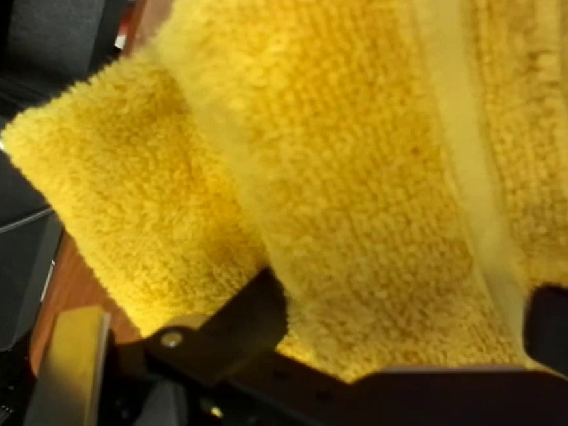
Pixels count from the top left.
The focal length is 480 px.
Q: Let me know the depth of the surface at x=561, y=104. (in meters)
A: 0.110 m
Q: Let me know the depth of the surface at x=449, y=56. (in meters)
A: 0.109 m
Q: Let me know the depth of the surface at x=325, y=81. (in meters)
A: 0.110 m
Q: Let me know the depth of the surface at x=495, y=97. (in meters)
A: 0.110 m
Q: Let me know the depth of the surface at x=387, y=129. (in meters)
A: 0.115 m
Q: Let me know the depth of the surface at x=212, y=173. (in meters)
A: 0.133 m
